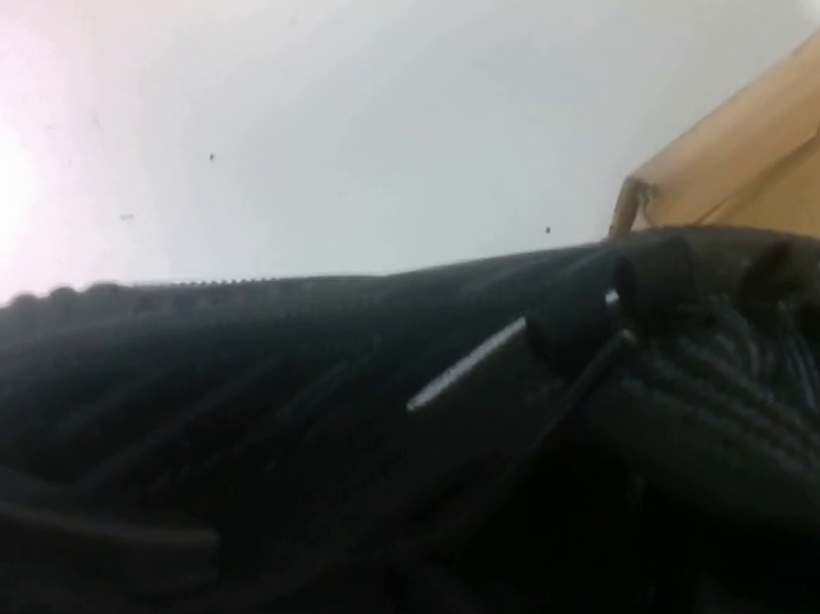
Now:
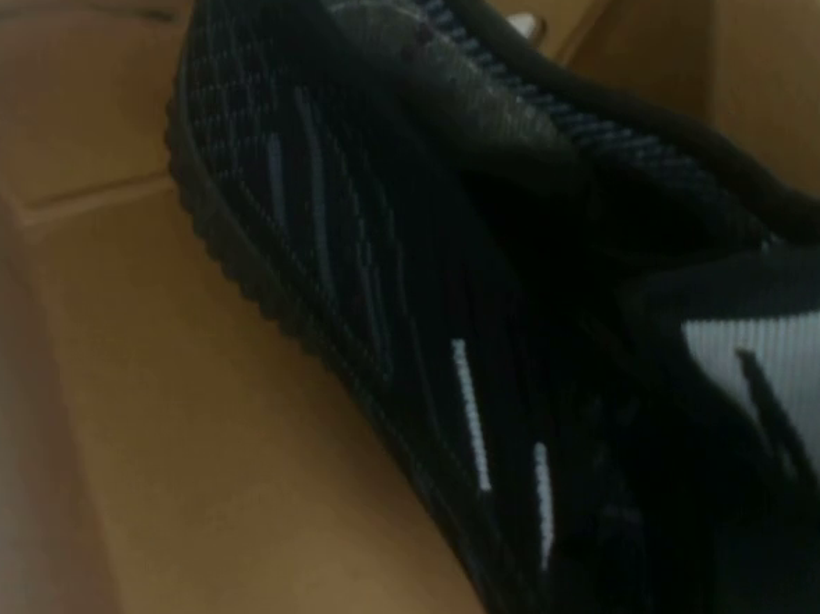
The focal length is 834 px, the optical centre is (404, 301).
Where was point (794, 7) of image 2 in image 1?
out of view
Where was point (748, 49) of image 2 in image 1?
out of view
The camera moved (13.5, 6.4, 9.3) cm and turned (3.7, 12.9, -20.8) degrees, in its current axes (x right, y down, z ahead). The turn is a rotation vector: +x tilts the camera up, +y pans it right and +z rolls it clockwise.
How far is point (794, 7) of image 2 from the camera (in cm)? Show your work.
Same point in image 1: out of view, so can't triangulate
Estimated depth ≈ 21.3 cm
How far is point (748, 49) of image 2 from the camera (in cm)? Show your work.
Same point in image 1: out of view, so can't triangulate
Estimated depth ≈ 23.2 cm
